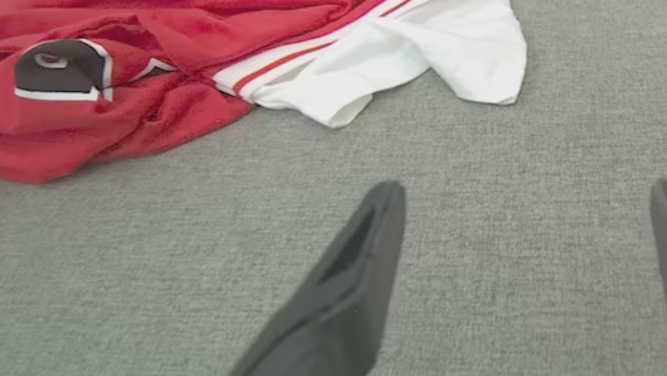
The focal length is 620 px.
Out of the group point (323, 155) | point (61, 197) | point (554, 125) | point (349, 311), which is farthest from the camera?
point (61, 197)

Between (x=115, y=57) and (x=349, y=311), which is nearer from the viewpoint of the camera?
(x=349, y=311)

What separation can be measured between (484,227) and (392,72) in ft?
0.329

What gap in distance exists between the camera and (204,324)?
215 mm

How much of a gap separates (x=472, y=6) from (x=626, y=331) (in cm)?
19.5

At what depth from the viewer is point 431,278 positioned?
0.199 meters

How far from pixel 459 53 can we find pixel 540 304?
12.1cm

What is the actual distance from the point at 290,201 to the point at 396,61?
0.084m

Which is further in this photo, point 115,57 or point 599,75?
point 115,57

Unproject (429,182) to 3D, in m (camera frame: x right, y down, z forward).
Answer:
(0.035, -0.002, 0.227)

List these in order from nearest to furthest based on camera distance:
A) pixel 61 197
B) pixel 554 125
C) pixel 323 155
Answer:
pixel 554 125, pixel 323 155, pixel 61 197

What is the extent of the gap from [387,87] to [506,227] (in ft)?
0.314

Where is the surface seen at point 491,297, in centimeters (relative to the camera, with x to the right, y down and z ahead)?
(4.9, 3.5, 18.7)

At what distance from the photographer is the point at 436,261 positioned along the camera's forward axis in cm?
20.2

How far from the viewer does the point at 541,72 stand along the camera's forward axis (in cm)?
25.7

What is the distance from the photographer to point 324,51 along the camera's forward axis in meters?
0.287

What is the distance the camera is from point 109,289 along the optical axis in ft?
0.782

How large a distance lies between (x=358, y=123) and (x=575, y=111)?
91 mm

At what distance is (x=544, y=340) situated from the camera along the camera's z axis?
0.172 meters

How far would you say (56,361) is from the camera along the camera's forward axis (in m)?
0.224

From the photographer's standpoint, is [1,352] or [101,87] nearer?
[1,352]

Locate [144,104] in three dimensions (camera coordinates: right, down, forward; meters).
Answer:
(-0.072, -0.034, 0.273)

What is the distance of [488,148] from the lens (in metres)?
0.231
